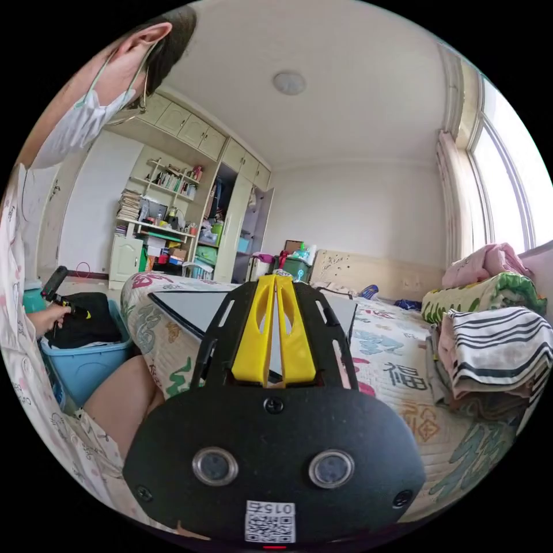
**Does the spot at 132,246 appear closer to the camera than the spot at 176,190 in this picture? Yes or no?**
Yes.

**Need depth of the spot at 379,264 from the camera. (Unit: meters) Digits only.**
3.17

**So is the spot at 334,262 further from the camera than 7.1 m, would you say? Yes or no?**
No.

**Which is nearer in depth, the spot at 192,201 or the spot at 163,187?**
spot at 163,187

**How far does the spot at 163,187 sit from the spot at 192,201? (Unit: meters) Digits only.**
0.87

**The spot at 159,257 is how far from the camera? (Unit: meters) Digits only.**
3.17

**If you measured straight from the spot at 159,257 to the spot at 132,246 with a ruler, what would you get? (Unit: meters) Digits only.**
0.85

